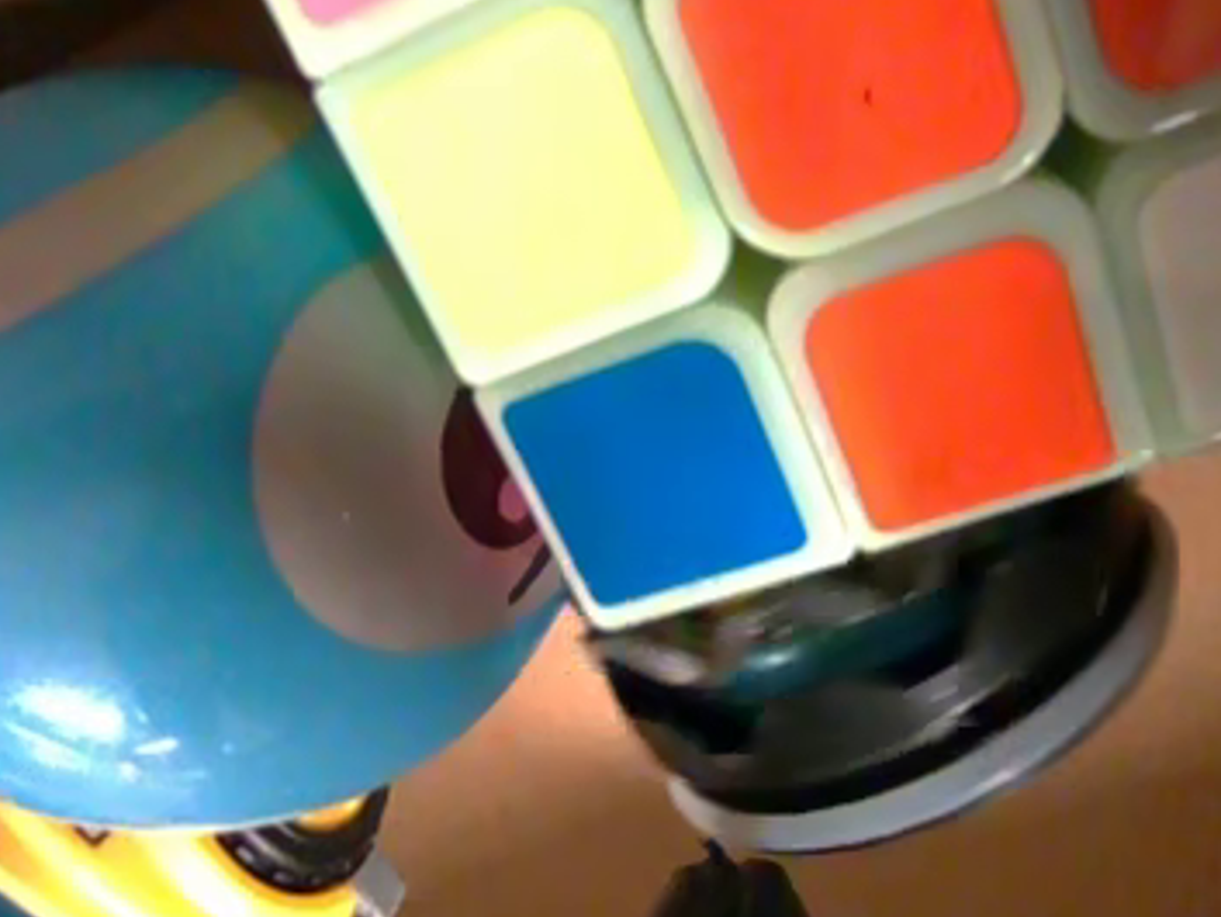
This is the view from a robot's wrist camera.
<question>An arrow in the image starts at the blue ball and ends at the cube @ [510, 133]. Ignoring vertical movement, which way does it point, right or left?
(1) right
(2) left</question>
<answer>(1)</answer>
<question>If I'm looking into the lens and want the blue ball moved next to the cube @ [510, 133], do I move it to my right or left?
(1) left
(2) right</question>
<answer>(1)</answer>
